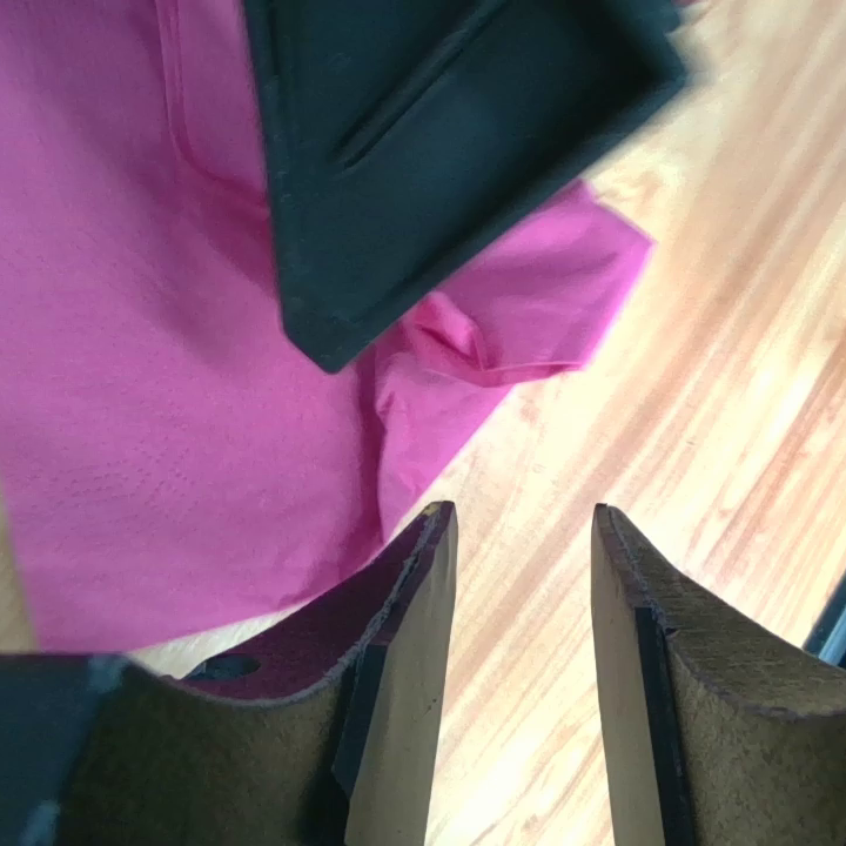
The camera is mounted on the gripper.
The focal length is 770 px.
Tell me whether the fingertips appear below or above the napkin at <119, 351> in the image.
Below.
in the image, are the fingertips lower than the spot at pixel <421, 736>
No.
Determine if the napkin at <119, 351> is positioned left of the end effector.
Yes.
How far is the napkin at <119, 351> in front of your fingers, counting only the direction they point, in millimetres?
33 millimetres.
